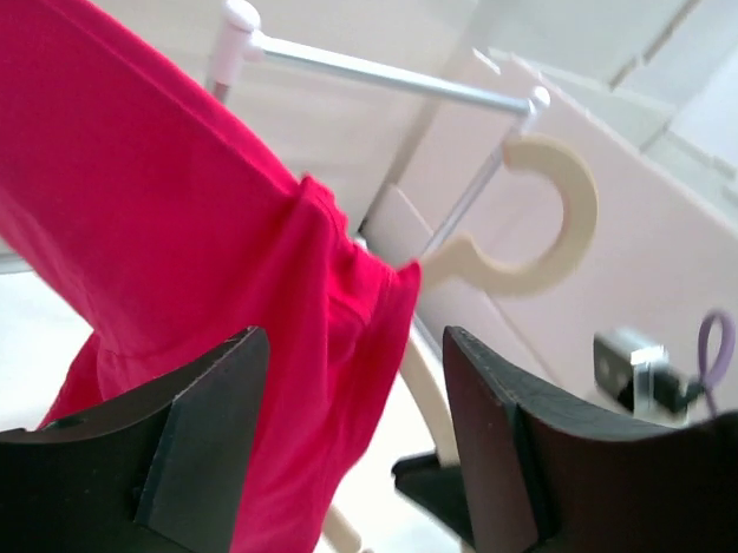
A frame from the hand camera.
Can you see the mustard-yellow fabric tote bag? No
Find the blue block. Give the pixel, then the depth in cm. I can't tell, because I don't see any blue block.
Can you see a hook? Yes
